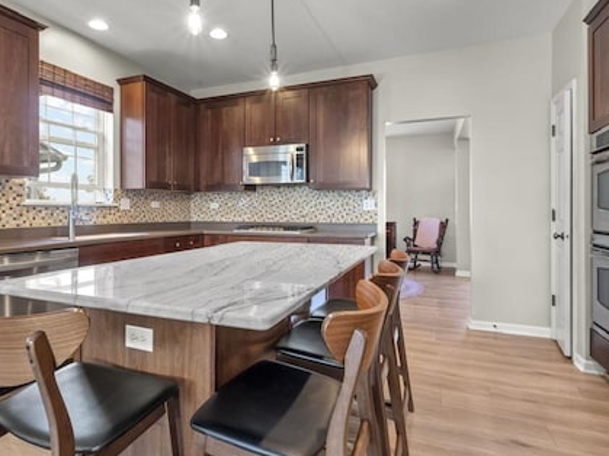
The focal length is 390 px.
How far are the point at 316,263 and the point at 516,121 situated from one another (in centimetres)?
292

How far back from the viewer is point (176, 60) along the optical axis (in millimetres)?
3928

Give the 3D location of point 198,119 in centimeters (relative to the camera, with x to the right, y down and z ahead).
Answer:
(-129, -130, 456)

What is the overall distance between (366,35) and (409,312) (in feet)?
9.26

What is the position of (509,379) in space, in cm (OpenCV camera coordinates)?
(131, 98, 278)

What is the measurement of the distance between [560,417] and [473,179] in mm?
2176

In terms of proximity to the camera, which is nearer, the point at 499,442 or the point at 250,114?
the point at 499,442

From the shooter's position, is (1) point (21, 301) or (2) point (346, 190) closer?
(1) point (21, 301)

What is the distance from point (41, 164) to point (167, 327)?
2728mm

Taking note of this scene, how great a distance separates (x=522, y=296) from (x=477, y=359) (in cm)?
100

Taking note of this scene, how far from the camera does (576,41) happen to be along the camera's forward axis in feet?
9.92

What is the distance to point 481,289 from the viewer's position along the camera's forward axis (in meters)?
3.88

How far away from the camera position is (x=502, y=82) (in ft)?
12.4

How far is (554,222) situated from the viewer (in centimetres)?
352

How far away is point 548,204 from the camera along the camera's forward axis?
367 cm

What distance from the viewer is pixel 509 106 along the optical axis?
376 centimetres

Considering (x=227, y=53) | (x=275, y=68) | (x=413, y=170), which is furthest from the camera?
(x=413, y=170)

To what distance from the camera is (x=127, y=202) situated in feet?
12.9

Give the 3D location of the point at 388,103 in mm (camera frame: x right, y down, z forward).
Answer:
(849, -1295, 4138)

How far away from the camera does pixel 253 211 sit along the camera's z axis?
4.72 metres

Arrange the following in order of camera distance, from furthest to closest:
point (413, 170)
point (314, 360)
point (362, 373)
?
point (413, 170)
point (314, 360)
point (362, 373)

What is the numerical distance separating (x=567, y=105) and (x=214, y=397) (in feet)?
10.8
